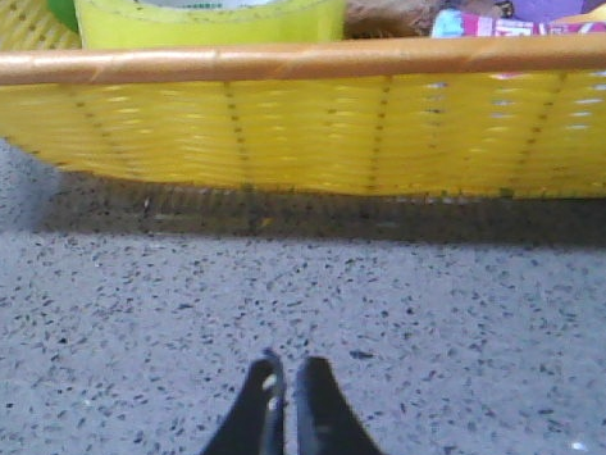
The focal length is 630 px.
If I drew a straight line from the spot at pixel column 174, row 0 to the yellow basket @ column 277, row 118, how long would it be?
Around 0.145 metres.
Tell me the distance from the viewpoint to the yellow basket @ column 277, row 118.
Around 0.185 metres.
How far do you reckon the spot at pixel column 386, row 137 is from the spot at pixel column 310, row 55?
Around 0.042 metres.
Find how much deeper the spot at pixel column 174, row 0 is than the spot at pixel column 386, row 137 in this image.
Around 0.105 metres.
